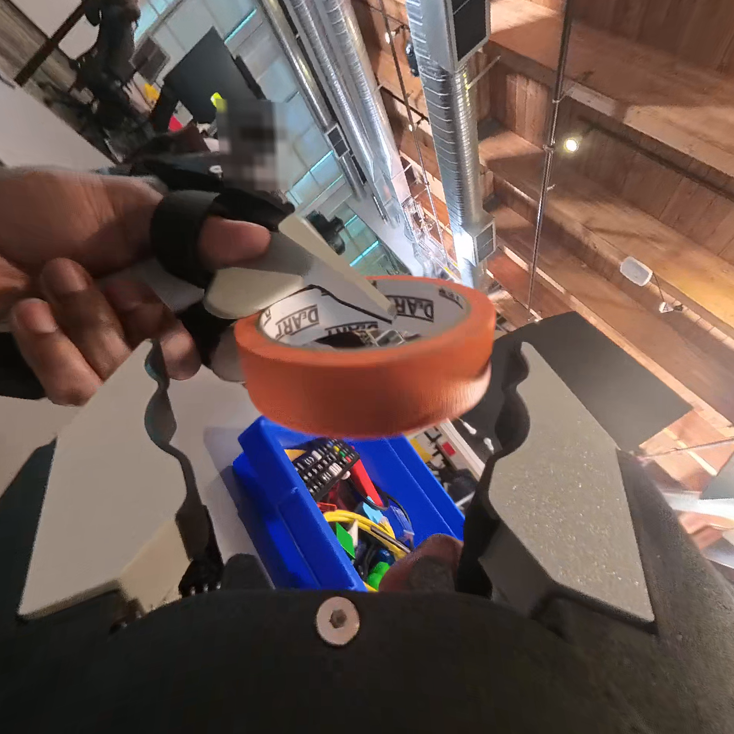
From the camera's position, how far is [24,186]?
0.433 ft

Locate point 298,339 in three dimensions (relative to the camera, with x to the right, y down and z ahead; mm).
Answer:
(-34, -13, 176)

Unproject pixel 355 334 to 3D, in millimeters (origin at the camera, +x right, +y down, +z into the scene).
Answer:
(-7, -16, 190)

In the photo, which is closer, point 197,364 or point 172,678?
point 172,678

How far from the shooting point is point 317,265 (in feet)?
0.518

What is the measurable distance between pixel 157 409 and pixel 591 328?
908mm

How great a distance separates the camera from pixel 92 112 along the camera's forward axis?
3.254 m

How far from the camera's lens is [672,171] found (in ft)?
9.576

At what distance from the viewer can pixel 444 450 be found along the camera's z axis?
783 millimetres

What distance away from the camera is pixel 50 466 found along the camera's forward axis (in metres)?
0.072

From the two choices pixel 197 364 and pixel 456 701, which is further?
pixel 197 364

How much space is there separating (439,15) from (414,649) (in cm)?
325.2

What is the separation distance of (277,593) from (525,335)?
805 millimetres

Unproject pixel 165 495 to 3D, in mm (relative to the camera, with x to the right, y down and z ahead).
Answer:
(-39, 25, 68)

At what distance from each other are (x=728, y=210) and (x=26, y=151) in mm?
3869

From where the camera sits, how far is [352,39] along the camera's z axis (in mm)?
4277

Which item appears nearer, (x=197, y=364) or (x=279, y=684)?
(x=279, y=684)

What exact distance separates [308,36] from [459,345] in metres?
6.344

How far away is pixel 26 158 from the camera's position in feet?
1.166

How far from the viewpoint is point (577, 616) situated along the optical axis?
58mm

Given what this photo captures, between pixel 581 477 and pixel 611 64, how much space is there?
346.7 centimetres
